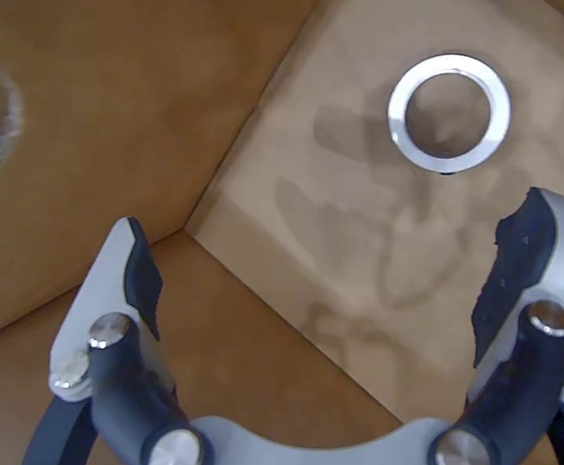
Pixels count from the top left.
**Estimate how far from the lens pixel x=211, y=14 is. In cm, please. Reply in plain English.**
Looking through the camera, pixel x=211, y=14 is about 11.8 cm away.

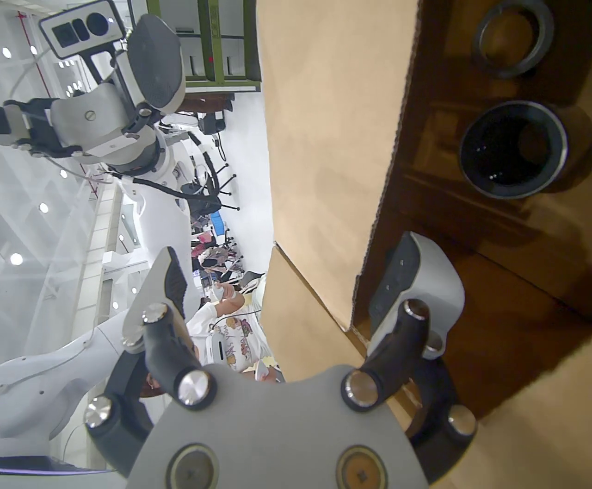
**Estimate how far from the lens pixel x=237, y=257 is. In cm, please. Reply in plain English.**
Looking through the camera, pixel x=237, y=257 is about 423.7 cm away.

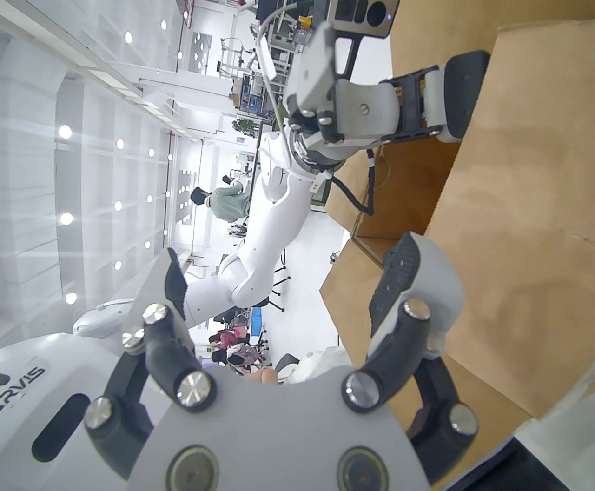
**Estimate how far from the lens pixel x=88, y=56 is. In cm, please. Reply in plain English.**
Looking through the camera, pixel x=88, y=56 is about 310.2 cm away.

